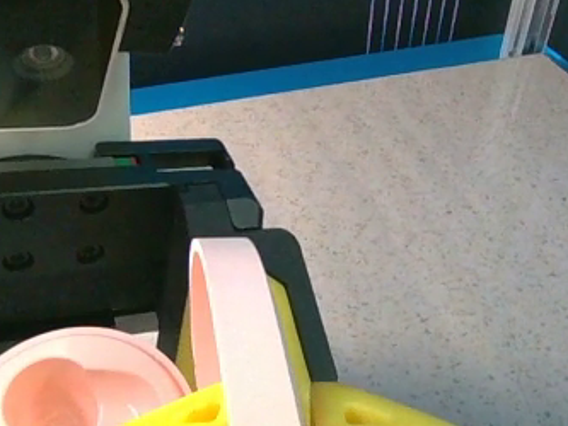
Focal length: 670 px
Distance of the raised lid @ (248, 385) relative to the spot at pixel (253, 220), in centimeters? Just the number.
7.8
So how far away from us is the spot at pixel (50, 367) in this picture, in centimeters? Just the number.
11.4
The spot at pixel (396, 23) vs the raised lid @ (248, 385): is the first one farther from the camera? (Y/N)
Y.
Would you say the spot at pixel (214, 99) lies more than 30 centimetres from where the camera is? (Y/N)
Y.
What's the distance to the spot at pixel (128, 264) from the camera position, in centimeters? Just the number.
16.1
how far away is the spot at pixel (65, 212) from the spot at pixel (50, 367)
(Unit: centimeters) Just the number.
4.2
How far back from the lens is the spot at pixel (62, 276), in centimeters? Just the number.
15.6
